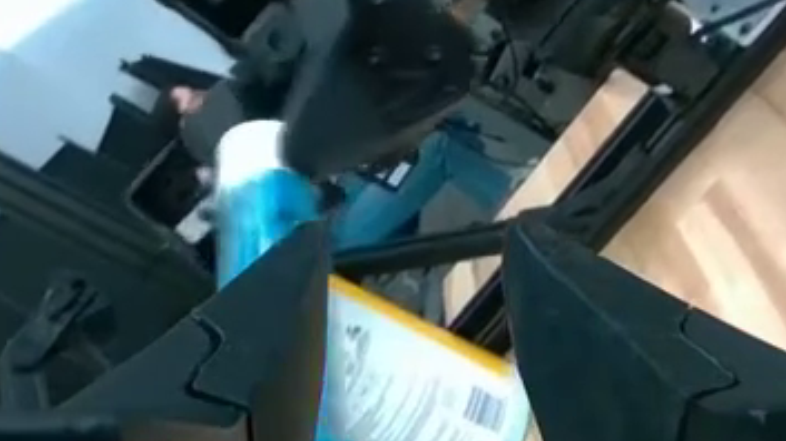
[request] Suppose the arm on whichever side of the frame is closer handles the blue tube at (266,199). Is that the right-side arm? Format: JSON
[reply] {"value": "no"}
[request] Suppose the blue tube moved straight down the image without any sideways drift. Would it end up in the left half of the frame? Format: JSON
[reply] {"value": "yes"}
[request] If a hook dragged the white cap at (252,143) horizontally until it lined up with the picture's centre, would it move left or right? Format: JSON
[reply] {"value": "right"}
